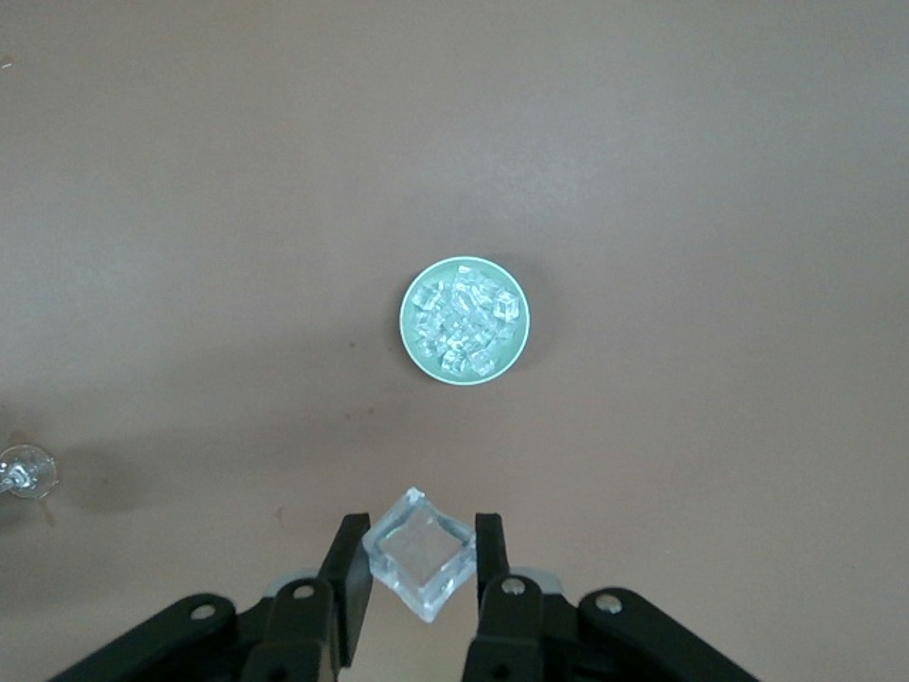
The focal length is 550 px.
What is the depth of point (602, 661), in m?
0.102
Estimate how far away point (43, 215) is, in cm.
59.6
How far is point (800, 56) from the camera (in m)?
0.569
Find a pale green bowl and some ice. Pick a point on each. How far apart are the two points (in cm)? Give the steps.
Pale green bowl: at (443, 270), depth ≈ 57.6 cm
Ice: at (421, 550), depth ≈ 15.5 cm
Difference across the image ≈ 13.5 cm
Depth difference = 57.6 - 15.5 = 42.1 cm
Total distance = √(difference across the image² + depth difference²) = √(13.5² + 42.1²) = 44.2 cm
